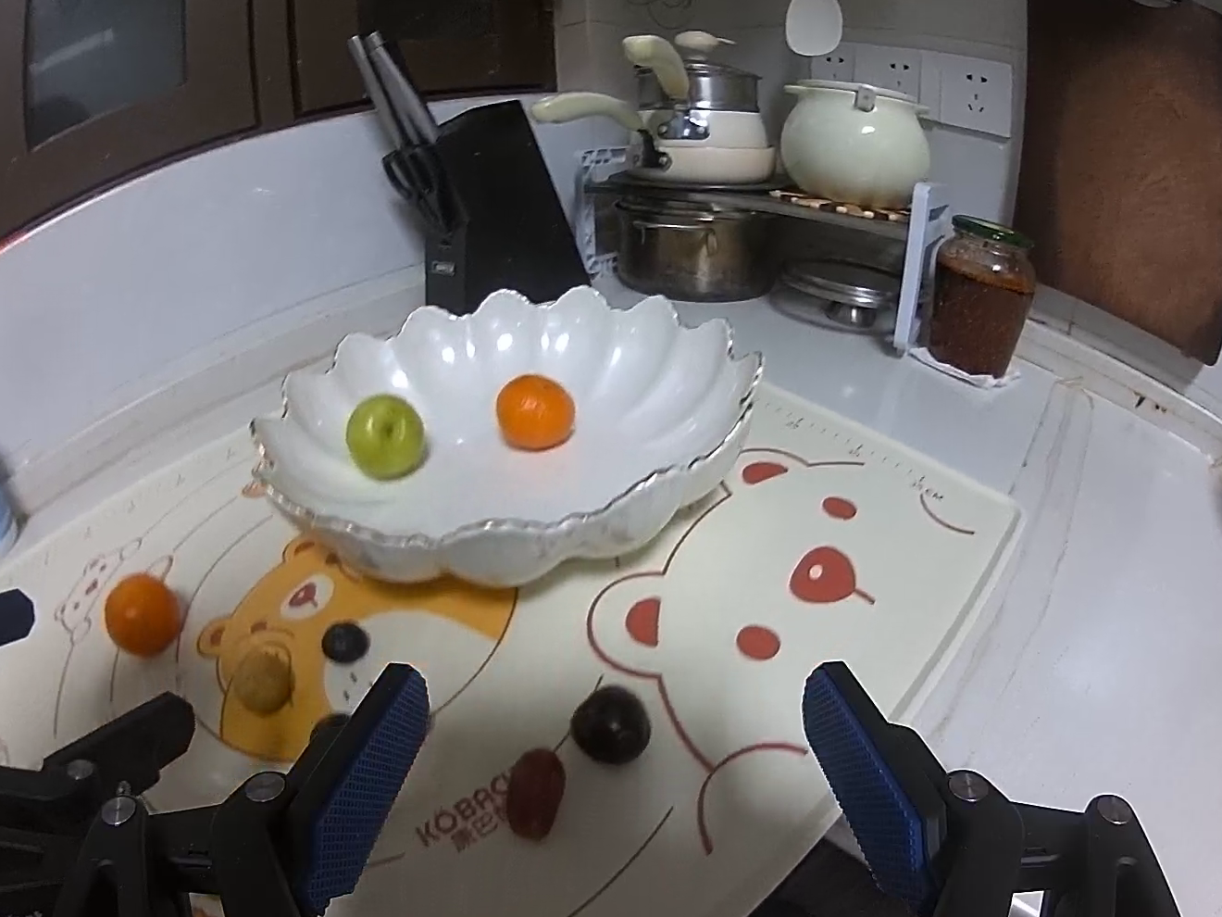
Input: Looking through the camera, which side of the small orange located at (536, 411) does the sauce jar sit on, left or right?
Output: right
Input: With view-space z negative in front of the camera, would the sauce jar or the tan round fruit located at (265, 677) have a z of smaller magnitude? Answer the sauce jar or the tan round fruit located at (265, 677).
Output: the tan round fruit
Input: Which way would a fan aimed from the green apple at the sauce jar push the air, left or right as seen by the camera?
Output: right
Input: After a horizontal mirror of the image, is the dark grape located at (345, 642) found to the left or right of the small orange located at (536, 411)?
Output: right
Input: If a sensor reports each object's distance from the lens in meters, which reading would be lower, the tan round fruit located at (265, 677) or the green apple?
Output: the tan round fruit
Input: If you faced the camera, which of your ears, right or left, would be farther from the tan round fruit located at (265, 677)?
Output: left
